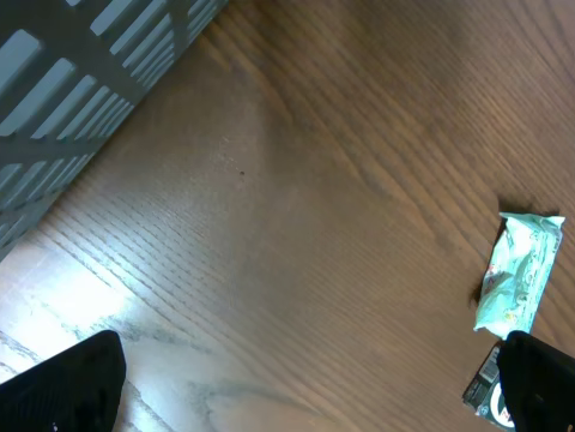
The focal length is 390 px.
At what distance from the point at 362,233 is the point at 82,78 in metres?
0.232

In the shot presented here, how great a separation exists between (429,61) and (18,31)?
29.7 cm

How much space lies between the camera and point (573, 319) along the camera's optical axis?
373mm

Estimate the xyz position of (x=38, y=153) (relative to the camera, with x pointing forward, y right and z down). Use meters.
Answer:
(0.167, -0.103, -0.026)

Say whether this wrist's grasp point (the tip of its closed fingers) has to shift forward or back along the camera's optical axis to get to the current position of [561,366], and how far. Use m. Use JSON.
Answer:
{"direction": "back", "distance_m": 0.026}

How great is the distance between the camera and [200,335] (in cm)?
30.7

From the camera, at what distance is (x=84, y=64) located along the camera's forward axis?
139 mm

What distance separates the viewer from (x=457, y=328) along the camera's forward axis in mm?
349

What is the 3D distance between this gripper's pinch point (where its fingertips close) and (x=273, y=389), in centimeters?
25.4

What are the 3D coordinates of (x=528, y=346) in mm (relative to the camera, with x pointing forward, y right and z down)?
(78, 51, 27)

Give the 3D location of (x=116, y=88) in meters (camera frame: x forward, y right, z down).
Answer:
(0.198, -0.085, -0.064)

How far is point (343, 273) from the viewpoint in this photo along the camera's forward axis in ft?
1.058

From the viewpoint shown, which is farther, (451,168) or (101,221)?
(451,168)

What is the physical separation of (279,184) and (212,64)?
10.0cm

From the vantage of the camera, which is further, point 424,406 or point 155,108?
point 424,406

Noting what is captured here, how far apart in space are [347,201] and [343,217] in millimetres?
14

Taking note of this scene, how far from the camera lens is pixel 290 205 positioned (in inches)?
12.12

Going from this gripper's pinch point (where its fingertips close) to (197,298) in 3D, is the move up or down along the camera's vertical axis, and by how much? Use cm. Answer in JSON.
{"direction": "down", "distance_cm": 2.9}

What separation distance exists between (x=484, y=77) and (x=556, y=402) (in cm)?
32.4

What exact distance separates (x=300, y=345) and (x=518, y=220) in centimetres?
21.4

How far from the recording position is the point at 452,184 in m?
0.331

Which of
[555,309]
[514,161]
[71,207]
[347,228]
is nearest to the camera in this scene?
[71,207]

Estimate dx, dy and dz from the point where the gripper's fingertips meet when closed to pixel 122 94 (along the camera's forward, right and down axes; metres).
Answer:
(0.123, -0.094, -0.101)

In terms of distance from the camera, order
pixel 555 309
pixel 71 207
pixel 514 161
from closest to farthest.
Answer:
pixel 71 207, pixel 514 161, pixel 555 309

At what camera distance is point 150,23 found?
0.546 feet

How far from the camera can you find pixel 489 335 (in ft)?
1.170

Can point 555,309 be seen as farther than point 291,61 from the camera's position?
Yes
